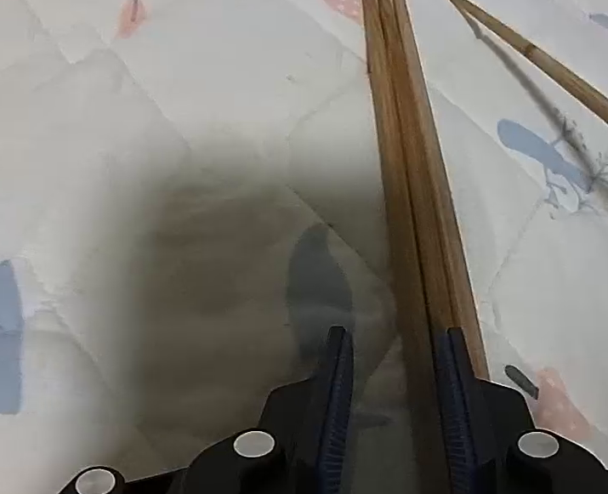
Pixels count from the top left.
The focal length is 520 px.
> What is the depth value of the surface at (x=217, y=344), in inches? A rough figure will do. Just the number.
5
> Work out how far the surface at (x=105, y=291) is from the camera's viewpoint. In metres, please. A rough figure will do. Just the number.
0.13
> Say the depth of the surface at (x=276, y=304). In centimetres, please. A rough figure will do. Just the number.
14
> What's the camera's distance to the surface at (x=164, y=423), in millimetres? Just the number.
119
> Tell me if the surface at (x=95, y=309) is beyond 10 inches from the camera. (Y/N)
N.
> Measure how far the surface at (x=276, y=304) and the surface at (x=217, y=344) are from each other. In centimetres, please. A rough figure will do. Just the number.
2
